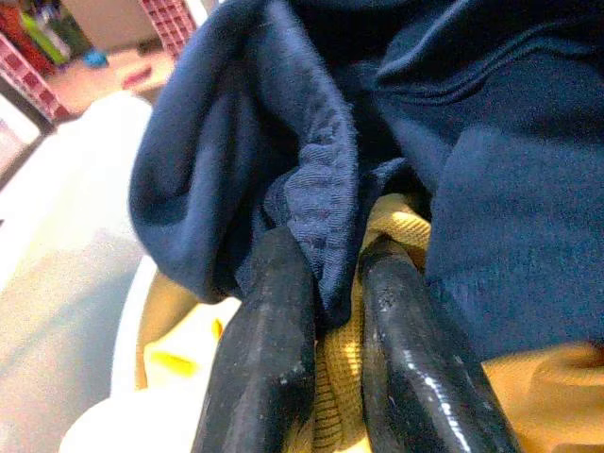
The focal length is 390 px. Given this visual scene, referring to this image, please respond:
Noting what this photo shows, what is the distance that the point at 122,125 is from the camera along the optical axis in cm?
32.5

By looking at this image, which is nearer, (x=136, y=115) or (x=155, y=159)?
(x=155, y=159)

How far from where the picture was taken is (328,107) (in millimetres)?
88

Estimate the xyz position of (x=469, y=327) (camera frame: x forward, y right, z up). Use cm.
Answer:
(7.4, 3.3, -2.0)

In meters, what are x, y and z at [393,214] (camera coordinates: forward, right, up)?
(0.088, 0.021, 0.003)

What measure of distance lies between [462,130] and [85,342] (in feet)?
0.908

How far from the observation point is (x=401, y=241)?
0.089 metres

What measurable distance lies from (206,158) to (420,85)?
0.201ft

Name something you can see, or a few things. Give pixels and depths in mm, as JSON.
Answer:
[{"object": "navy garment", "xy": [453, 171], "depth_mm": 83}]

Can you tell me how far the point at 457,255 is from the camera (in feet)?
0.261

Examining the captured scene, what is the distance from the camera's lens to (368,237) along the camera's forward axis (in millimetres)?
88

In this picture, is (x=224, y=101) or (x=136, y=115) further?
(x=136, y=115)

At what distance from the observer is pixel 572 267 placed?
6.9 cm

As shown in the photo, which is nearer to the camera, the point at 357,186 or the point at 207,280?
the point at 357,186

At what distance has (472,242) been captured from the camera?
79 millimetres

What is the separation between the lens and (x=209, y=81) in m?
0.100

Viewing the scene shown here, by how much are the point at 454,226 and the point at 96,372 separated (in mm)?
278

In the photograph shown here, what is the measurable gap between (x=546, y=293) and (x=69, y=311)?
10.92 inches
